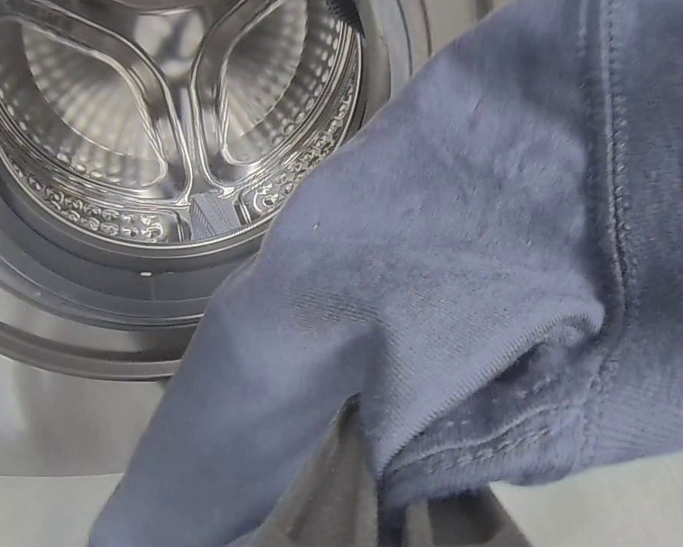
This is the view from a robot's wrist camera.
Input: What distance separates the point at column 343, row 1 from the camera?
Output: Roughly 0.241 m
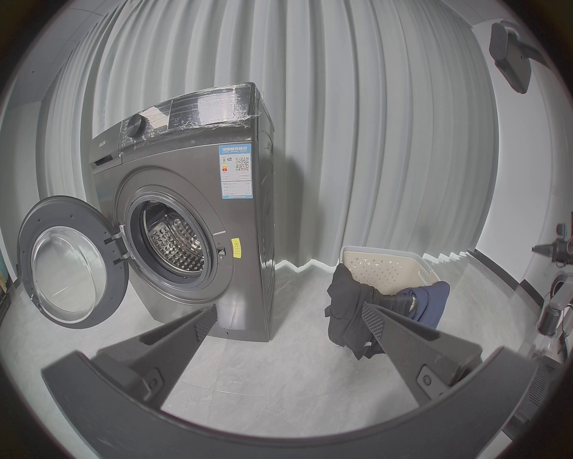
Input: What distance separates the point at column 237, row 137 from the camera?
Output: Roughly 0.267 m
